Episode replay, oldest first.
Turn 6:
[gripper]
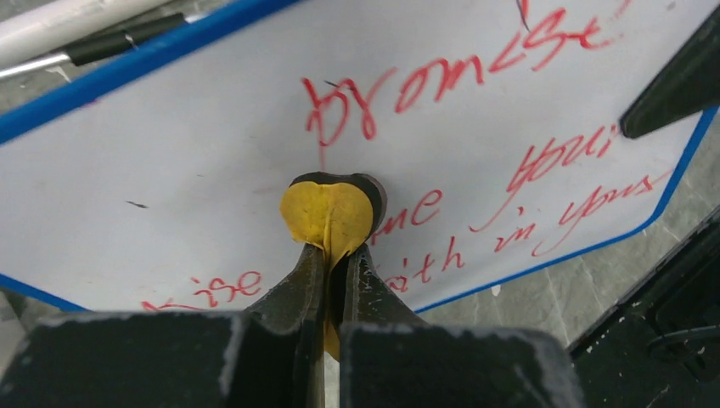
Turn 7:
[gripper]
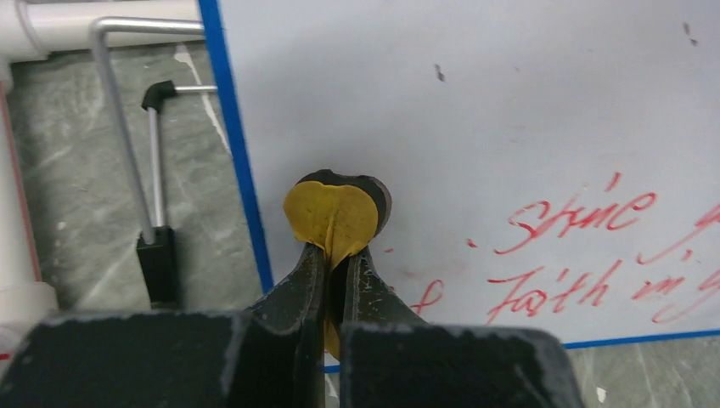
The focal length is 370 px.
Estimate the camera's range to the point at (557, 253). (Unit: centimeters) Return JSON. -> {"answer_cm": 17.6}
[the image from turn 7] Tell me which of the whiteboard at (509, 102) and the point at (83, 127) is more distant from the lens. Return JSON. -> {"answer": "point at (83, 127)"}
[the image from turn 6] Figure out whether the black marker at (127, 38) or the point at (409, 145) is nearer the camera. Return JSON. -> {"answer": "point at (409, 145)"}
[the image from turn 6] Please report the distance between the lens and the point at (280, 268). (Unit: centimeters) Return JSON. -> {"answer_cm": 16.8}
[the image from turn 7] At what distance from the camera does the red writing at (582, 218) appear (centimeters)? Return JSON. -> {"answer_cm": 16.5}
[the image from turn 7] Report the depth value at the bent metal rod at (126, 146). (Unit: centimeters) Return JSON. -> {"answer_cm": 15.0}
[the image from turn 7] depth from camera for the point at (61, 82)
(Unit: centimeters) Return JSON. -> {"answer_cm": 22.7}
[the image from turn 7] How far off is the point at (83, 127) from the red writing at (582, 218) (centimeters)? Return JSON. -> {"answer_cm": 28.2}
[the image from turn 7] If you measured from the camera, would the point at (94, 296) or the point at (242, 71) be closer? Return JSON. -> {"answer": "point at (242, 71)"}
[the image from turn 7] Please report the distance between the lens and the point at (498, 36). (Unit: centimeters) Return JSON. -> {"answer_cm": 11.8}
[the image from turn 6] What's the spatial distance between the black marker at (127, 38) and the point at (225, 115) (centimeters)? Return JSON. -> {"answer_cm": 9.8}
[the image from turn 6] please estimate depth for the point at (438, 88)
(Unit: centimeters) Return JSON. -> {"answer_cm": 12.2}
